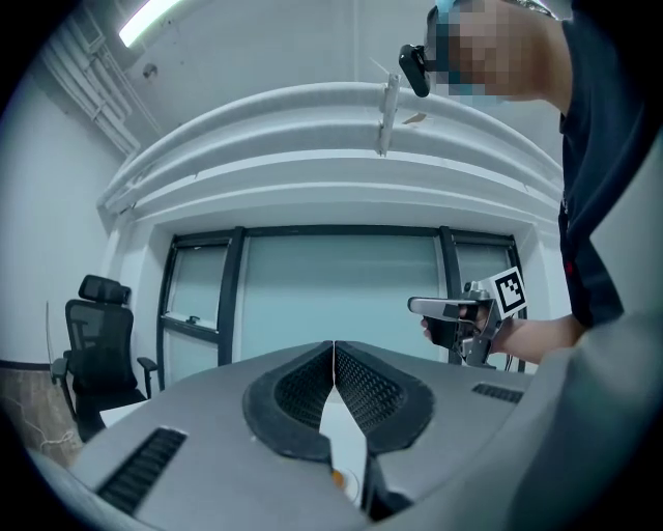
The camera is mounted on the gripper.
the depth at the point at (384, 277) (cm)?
112.7 centimetres
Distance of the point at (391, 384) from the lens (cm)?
6.2 centimetres
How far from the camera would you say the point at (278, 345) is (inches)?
41.1 inches
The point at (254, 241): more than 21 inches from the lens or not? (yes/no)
Yes
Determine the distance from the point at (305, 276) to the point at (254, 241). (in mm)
573 millimetres
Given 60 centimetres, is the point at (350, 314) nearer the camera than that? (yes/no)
No
